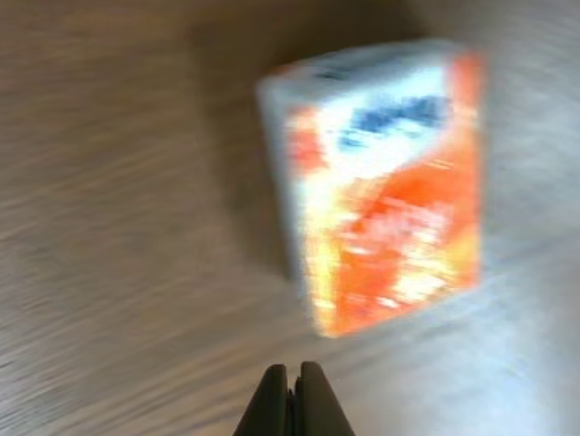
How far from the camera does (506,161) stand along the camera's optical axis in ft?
0.58

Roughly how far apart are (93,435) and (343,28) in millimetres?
154

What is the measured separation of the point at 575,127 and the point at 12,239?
0.590 feet

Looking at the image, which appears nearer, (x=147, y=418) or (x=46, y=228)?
(x=46, y=228)

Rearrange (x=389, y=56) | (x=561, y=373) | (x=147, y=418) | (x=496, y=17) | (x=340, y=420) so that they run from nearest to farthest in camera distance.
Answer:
(x=340, y=420)
(x=389, y=56)
(x=496, y=17)
(x=147, y=418)
(x=561, y=373)

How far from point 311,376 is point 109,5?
96mm

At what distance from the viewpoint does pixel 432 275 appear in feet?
0.50

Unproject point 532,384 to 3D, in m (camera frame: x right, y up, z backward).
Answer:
(0.110, -0.076, -0.239)

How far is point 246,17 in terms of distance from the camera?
0.13 meters

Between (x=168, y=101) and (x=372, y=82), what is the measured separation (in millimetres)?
53

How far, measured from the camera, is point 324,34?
0.14 meters

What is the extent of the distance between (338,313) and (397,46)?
74 mm

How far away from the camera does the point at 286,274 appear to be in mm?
172

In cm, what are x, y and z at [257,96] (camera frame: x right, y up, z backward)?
(-0.9, 3.3, -14.2)

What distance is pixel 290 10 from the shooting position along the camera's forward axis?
0.440 ft

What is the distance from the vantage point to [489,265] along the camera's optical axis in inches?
7.72

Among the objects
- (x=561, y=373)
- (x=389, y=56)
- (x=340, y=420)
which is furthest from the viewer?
(x=561, y=373)

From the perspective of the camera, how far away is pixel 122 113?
135 millimetres

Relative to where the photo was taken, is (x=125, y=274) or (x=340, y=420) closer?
(x=340, y=420)

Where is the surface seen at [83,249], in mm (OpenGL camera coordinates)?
(-58, -9, -149)

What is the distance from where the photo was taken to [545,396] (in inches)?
9.67

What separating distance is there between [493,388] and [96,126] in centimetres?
19.5

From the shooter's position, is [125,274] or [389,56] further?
[125,274]
